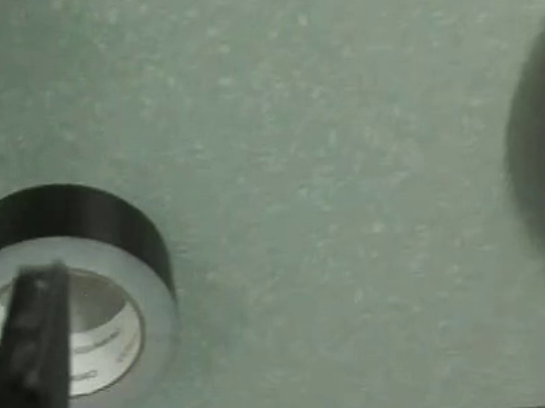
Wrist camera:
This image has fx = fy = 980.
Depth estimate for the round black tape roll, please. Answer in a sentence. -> Its depth is about 521 mm.
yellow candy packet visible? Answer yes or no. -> no
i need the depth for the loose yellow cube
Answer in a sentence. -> There isn't a loose yellow cube in this view.
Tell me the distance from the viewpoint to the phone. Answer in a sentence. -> This photo doesn't show any phone.
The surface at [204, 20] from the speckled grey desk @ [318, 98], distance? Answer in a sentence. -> They're about 71 mm apart.
